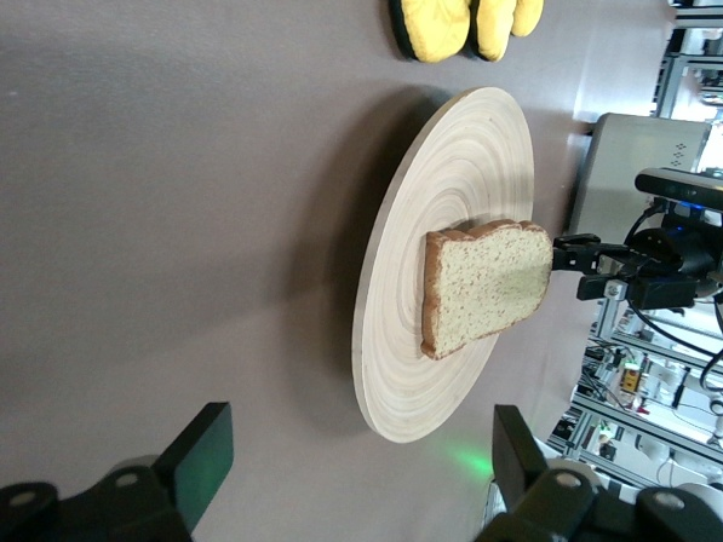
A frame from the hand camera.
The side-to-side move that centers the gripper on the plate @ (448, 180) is 5.7 cm right.
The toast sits 30.1 cm from the gripper's fingertips.
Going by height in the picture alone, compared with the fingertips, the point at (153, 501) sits lower.
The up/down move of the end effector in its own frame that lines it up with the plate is 10.5 cm up.
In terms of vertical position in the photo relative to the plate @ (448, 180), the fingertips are further down.
